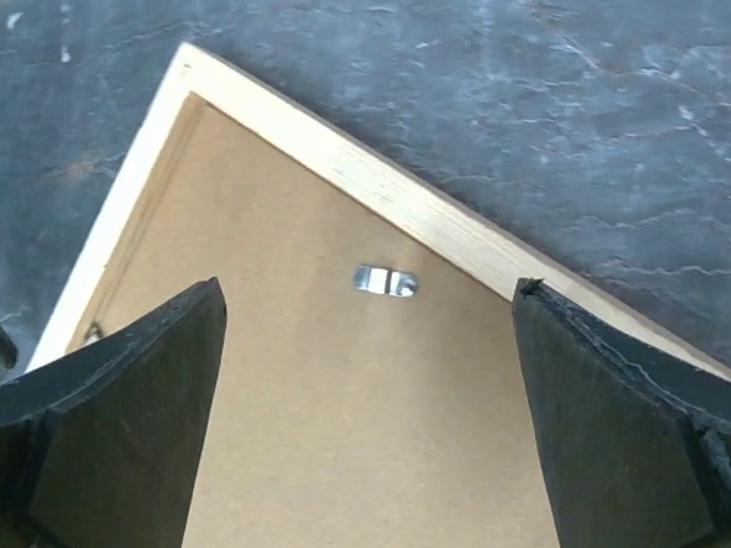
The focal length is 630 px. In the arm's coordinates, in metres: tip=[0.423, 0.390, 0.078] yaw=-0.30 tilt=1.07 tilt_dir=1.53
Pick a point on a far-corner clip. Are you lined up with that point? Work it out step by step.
Far-corner clip: at (383, 281)
Where the gripper would land, going straight down: (446, 296)
Offset right in the image ≈ -0.022 m
Offset up in the image ≈ 0.005 m
Image right, in the arm's axes = (cos(yaw), sin(yaw)) = (cos(-0.30), sin(-0.30)) = (0.955, -0.296)
Image up, in the arm's axes = (-sin(yaw), cos(yaw)) = (0.296, 0.955)
Move = offset right * image right + offset up * image up = -0.022 * (0.955, -0.296) + 0.005 * (0.296, 0.955) = (-0.020, 0.011) m
Target = tip + move = (0.423, 0.390) + (-0.020, 0.011) = (0.403, 0.401) m
Length of the move = sqrt((-0.020)^2 + 0.011^2) = 0.023 m
Lined up (within 0.02 m)? 0.023 >= 0.02, so no
